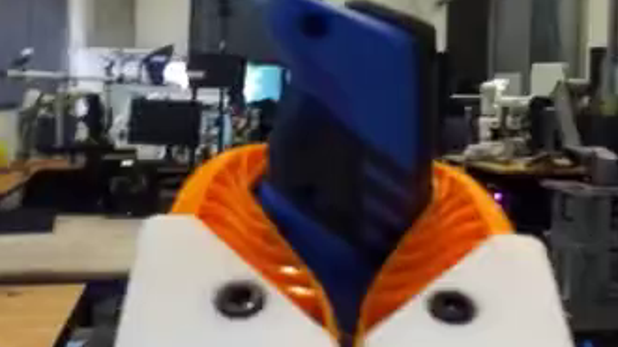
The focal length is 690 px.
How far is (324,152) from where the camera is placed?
0.169m

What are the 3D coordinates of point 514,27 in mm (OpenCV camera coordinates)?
(1927, -1371, 6285)

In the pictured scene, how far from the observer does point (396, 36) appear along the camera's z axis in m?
0.163

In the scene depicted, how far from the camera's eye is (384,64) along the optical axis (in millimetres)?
164

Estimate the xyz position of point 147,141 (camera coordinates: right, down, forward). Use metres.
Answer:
(-0.986, -0.198, 4.216)

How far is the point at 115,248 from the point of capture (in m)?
2.153

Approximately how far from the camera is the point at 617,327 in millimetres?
3256

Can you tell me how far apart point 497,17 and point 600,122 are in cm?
276.2

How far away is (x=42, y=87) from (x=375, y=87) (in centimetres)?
539.5

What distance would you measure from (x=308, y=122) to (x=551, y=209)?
12.919 feet

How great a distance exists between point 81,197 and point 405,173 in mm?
3849

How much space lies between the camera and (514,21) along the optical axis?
628.0 centimetres

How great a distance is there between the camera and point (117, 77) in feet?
17.713

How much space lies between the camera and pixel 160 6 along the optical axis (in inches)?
244.47

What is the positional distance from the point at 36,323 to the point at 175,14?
5.153 metres

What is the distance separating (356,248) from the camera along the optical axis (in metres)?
0.169

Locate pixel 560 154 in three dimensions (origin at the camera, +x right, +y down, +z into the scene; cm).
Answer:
(151.0, -11.3, 406.9)
